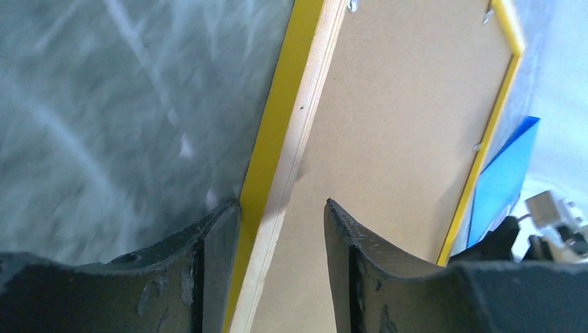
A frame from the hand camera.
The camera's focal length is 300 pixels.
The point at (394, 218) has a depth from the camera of 269mm.
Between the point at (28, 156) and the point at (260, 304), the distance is 131mm.
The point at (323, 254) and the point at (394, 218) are 98mm apart.
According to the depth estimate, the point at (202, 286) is 88mm from the camera.
